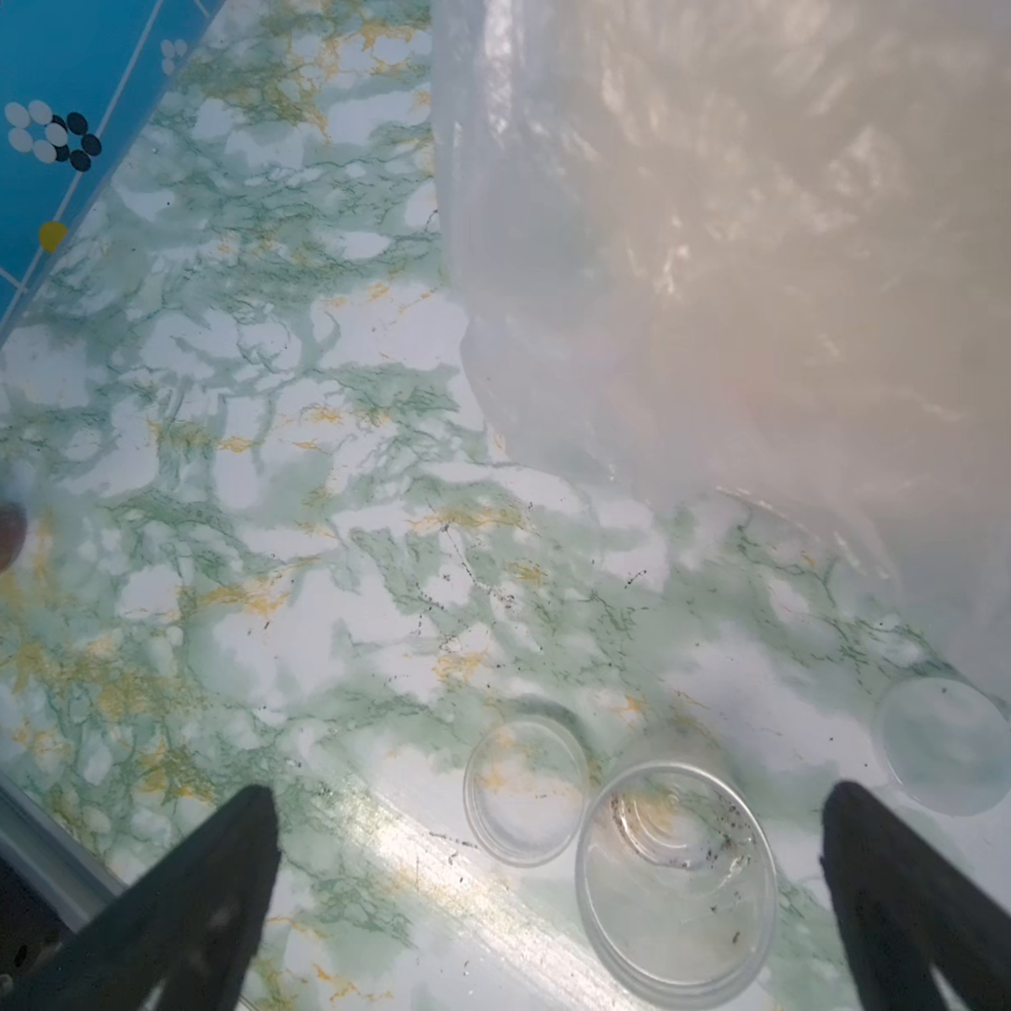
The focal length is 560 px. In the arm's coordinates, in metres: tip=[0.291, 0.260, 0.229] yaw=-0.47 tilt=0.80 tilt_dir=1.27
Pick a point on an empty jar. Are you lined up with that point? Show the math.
Empty jar: pixel (673, 885)
Where the gripper would land, going straight down: (610, 736)
Error right in the image ~ 0.028 m
Error up in the image ~ -0.063 m
Image right, in the arm's axes = (cos(yaw), sin(yaw)) = (cos(-0.47), sin(-0.47)) = (0.892, -0.453)
Image up, in the arm's axes = (-sin(yaw), cos(yaw)) = (0.453, 0.892)
Move = error right * image right + error up * image up = 0.028 * (0.892, -0.453) + (-0.063) * (0.453, 0.892) = (-0.004, -0.069) m
New position = tip + move = (0.291, 0.260) + (-0.004, -0.069) = (0.287, 0.191) m
Length of the move = sqrt((-0.004)**2 + (-0.069)**2) = 0.069 m
Lined up (within 0.02 m)? 0.069 >= 0.02, so no
